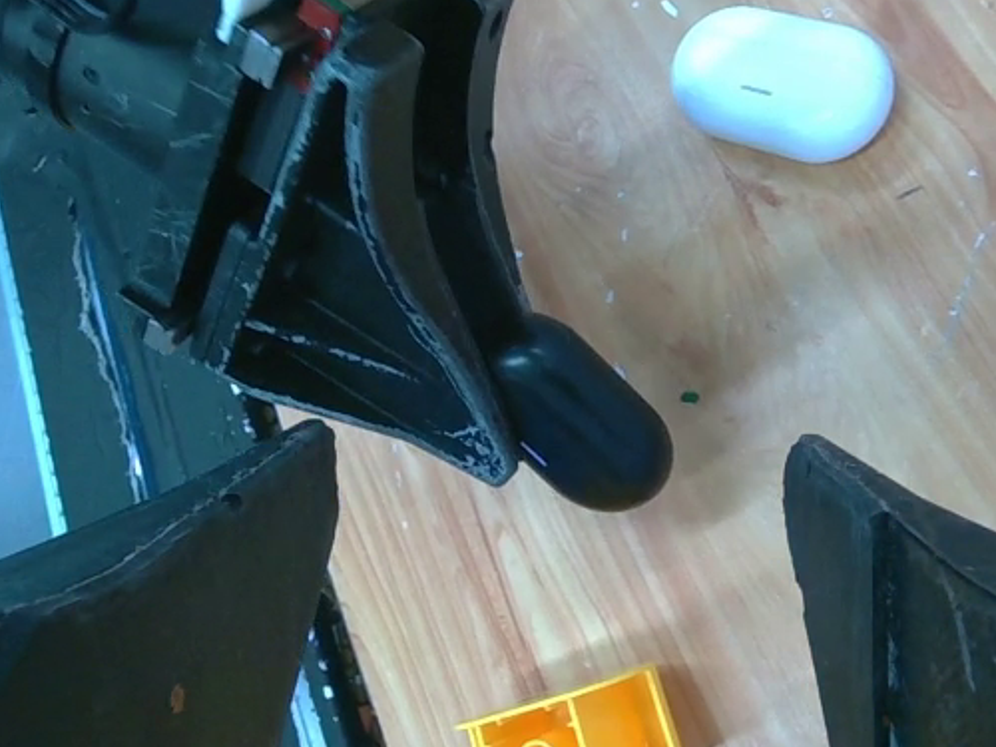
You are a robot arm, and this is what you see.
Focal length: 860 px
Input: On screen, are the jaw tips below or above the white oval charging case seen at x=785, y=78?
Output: In the image, the jaw tips are below the white oval charging case seen at x=785, y=78.
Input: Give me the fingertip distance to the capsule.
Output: Roughly 7.5 cm.
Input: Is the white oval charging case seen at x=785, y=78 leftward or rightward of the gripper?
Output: Easy: right.
